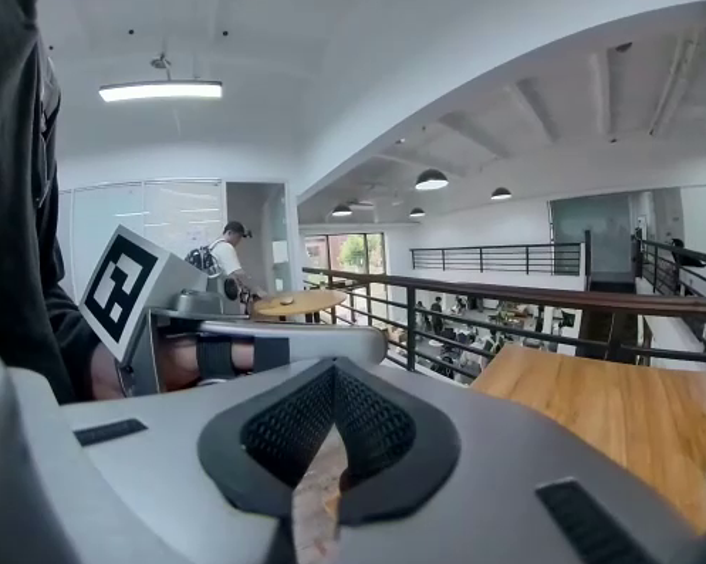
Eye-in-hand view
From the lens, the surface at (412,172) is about 566 cm away.
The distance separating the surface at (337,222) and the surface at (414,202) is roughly 275 cm.
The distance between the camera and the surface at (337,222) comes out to 664 cm.
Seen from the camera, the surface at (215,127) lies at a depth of 224 cm.
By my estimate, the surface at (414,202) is 697 cm from the camera.
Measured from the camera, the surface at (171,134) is 195 cm away.
